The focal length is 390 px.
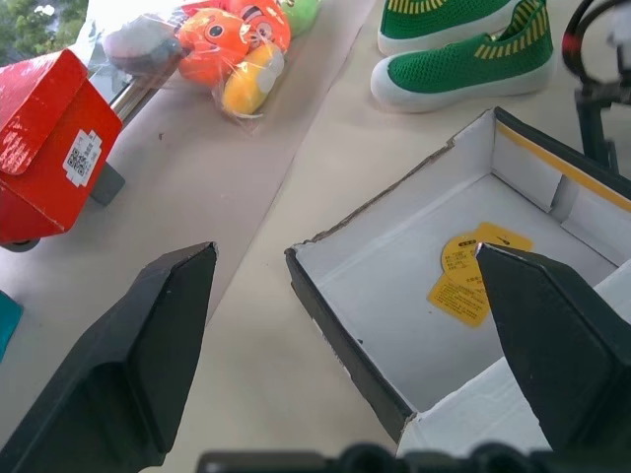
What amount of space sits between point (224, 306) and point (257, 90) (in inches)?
9.37

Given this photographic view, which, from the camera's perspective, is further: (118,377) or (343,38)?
(343,38)

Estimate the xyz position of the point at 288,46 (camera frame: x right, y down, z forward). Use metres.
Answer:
(-0.030, -0.219, 0.442)

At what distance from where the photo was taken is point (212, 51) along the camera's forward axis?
40.1 centimetres

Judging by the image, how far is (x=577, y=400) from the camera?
0.065 metres

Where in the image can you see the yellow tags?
(471, 267)

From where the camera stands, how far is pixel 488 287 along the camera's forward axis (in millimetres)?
97

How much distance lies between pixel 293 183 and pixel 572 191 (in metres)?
0.212

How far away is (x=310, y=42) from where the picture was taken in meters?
0.463

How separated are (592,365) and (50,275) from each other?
0.436 metres

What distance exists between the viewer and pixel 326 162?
1.161 feet

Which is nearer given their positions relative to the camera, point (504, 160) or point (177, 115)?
point (504, 160)

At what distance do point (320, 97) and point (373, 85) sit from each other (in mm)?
56

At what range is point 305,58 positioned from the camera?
44.8 centimetres

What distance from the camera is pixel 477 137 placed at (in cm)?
27.3

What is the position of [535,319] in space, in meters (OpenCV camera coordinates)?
(0.044, 0.016, 0.076)

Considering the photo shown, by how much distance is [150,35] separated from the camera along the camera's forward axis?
377 millimetres

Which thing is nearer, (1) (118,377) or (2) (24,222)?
(1) (118,377)
